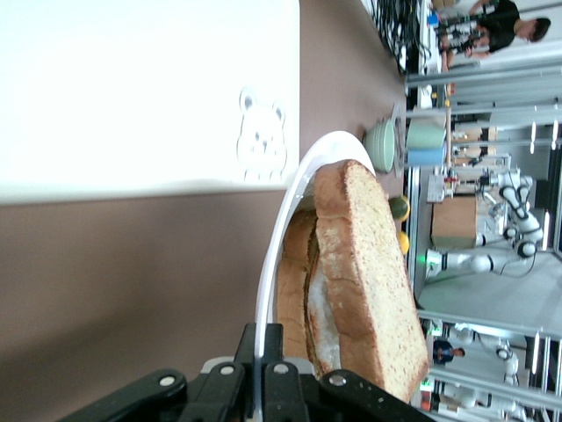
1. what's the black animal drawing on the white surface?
it's not black, it's a pale grey outline of a bear-like face
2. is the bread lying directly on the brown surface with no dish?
no, it's on a white dish
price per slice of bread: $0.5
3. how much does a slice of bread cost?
a slice of bread costs $0.5.
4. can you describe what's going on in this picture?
a black gripper is at the edge of a white dish holding slices of bread, above a brown surface with a white panel that has a faint animal drawing. the view is turned sideways, and behind it there's a busy workspace with white robot arms, metal frames, a cardboard box and some people.
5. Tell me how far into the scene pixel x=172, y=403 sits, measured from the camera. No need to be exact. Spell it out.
one hundred five millimetres
